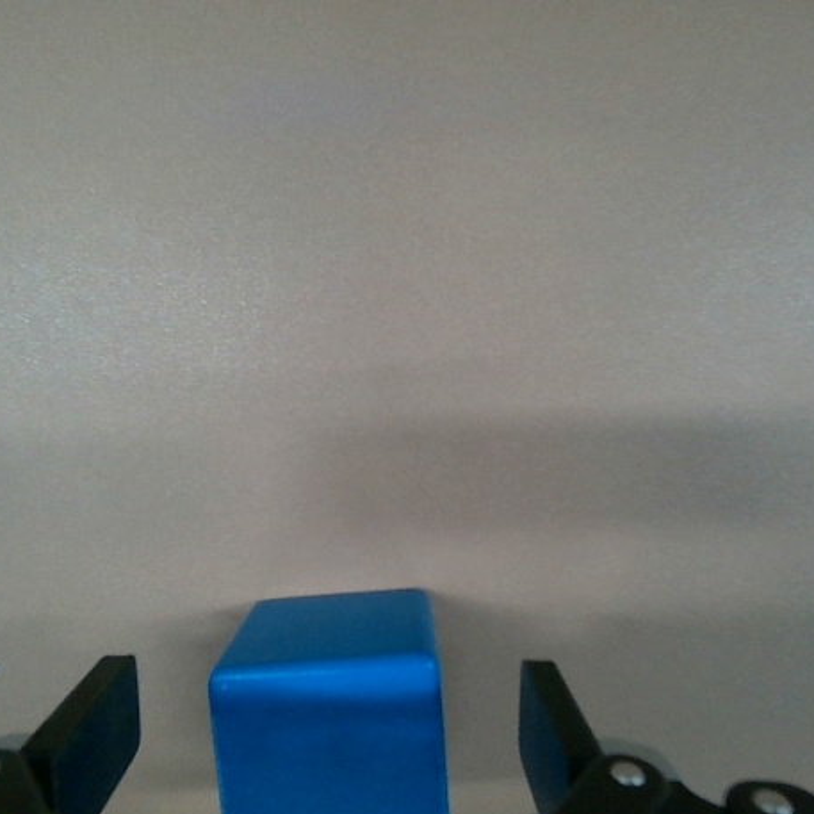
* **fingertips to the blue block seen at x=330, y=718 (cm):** 1.8
